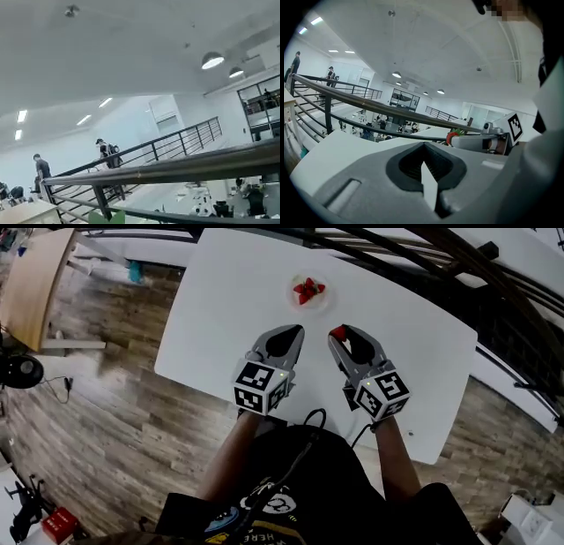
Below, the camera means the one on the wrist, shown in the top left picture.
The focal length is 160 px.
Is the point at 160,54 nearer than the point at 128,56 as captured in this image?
No

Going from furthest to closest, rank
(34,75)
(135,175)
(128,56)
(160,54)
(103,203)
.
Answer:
1. (160,54)
2. (128,56)
3. (34,75)
4. (103,203)
5. (135,175)

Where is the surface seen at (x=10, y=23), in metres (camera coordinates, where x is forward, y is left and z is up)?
(2.142, 2.014, 1.652)

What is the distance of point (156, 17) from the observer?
3861 mm

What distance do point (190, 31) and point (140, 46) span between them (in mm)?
1491

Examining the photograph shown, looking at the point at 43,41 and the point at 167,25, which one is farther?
the point at 167,25

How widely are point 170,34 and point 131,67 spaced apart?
4.962 feet

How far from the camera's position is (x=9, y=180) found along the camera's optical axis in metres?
5.25

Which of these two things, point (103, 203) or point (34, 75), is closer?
point (103, 203)

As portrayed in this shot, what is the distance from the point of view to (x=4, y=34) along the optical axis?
2.16 metres

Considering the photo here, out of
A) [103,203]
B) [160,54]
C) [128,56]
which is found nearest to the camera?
[103,203]

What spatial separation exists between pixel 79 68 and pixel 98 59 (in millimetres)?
551

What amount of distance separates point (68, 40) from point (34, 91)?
4.321 ft

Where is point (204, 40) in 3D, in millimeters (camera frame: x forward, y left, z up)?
(5206, -2035, 2273)

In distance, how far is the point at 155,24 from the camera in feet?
13.28

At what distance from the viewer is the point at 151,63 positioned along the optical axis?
4746 millimetres

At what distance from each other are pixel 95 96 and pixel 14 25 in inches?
77.38

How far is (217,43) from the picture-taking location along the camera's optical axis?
555.8 cm

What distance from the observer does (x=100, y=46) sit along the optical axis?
354.4 centimetres

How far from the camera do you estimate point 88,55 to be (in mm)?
3275

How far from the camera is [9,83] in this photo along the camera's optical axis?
2.04 meters

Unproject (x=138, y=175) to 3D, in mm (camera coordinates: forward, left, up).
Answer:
(643, 0, -258)

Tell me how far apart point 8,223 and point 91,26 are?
153.16 inches
